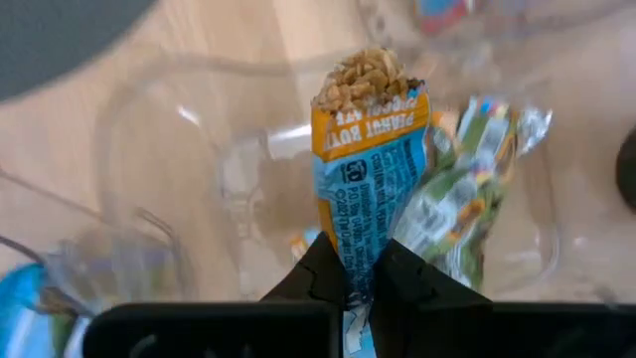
For point x=181, y=86 and the blue-and-orange granola bar at pixel x=370, y=149, how much farther from the camera is the first?
0.135 metres

How far does the camera sit from point x=16, y=234?
0.190 metres

Compute the depth of point x=85, y=40 in camera coordinates.
0.195 metres

How far from the camera would you say point x=97, y=186 is?
0.196 metres

Not the pixel distance, the real one: how far is point x=416, y=211 from the blue-and-orange granola bar at pixel x=370, y=149?
0.129 metres

Which is the more distant of point x=416, y=290 and point x=416, y=211?
Point x=416, y=211

How far apart are point x=16, y=234 and point x=361, y=290 in real space, point to point?
0.221 metres

